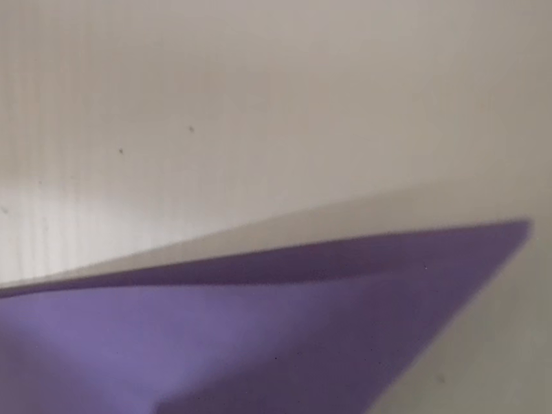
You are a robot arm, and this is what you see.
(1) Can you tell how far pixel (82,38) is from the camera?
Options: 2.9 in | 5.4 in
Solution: 2.9 in
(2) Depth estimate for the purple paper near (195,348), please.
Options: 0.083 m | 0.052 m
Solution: 0.083 m
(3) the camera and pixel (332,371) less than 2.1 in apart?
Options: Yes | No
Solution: No
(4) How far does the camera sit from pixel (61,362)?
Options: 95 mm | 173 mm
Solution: 95 mm
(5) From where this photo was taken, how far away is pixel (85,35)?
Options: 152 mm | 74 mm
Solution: 74 mm
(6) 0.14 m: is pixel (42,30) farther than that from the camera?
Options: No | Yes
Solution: No
